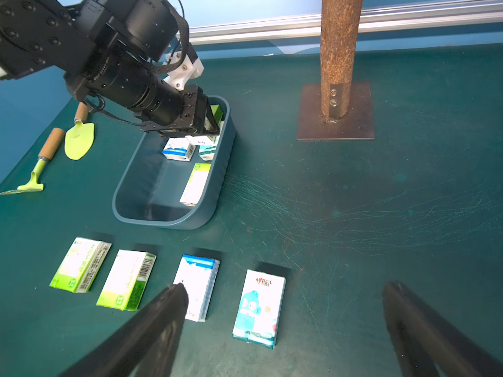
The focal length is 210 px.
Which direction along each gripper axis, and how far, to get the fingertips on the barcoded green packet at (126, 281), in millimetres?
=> 233mm left / 184mm down / 156mm forward
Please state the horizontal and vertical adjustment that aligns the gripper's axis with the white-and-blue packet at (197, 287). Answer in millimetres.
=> 118mm left / 174mm down
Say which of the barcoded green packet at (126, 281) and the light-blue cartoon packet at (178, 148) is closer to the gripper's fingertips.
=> the barcoded green packet
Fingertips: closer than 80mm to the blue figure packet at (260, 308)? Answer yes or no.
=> no
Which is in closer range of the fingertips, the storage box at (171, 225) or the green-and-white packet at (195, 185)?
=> the storage box
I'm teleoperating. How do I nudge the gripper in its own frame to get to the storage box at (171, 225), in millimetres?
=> 158mm left / 104mm down / 181mm forward
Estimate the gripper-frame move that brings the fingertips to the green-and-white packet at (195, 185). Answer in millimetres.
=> 153mm left / 90mm down / 269mm forward
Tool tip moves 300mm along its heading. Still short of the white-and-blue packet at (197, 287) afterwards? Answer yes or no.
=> no
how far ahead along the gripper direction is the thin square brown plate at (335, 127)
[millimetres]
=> 354mm
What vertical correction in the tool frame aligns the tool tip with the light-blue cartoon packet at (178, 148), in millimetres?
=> 50mm down
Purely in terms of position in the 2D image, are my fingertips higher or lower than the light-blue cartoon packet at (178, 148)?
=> lower
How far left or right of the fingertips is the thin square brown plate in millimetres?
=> 106mm right
